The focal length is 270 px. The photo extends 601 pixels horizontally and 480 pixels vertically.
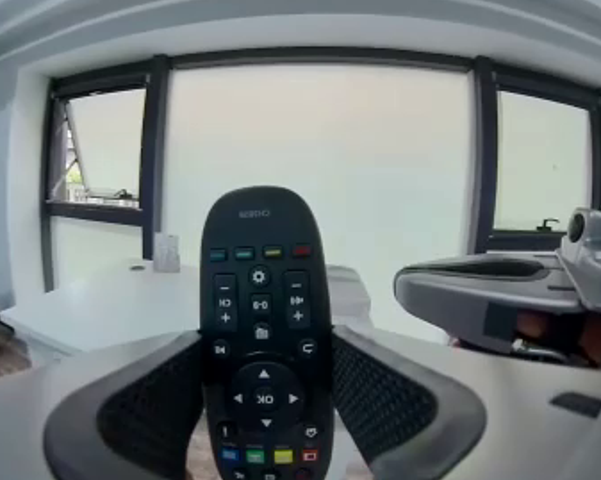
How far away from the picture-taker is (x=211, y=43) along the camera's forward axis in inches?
40.94

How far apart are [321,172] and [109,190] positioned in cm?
132.7

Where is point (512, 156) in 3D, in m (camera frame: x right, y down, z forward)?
(1.109, -0.393, 1.189)

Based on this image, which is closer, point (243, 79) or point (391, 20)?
point (391, 20)

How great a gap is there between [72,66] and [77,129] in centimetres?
44.7

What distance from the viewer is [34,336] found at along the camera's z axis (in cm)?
42.6

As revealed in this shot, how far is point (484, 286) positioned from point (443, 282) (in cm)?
2.1

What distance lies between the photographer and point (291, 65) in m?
1.18

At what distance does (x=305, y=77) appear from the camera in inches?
46.90

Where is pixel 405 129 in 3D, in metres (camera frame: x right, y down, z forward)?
(0.525, -0.524, 1.219)

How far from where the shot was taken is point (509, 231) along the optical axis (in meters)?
1.25

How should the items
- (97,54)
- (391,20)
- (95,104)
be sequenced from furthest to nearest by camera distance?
(95,104), (97,54), (391,20)

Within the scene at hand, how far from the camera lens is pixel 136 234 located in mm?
1376

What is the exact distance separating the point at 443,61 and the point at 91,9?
1821 mm

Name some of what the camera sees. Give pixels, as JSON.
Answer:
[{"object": "black remote control", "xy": [264, 343]}]

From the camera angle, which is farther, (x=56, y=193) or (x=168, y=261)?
(x=56, y=193)

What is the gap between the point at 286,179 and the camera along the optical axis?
4.245 ft

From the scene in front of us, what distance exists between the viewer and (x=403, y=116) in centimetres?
120.7
